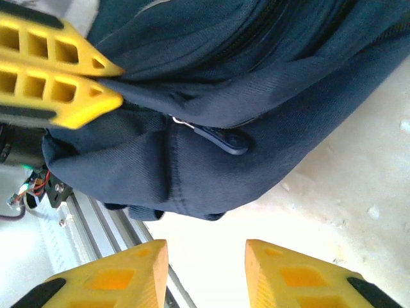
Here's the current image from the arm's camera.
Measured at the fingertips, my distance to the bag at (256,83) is 2.9 inches.
